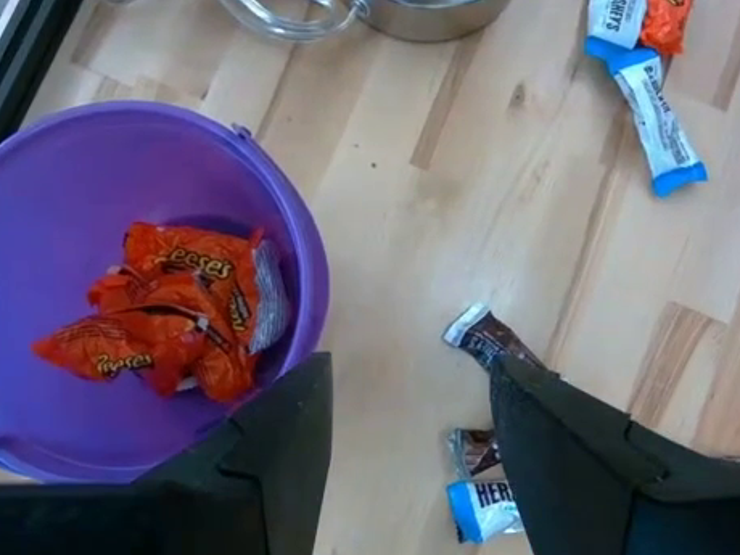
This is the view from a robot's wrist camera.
Find the distance between the purple cup at <314, 280> and the camera.
(A) 4 inches (B) 8 inches
B
Give an estimate of the distance between the purple cup at <314, 280> and the point at <473, 155>.
(A) 15 inches (B) 7 inches (C) 32 inches
B
how far apart the point at <716, 370> and the point at <293, 470>
(A) 49 inches (B) 7 inches (C) 13 inches (D) 25 inches
C
How far off is the point at <32, 23> from whoever took this picture?
(A) 3 inches (B) 12 inches (C) 7 inches (D) 4 inches
B
the depth at the point at <716, 370>?
(A) 12 inches (B) 27 inches
A
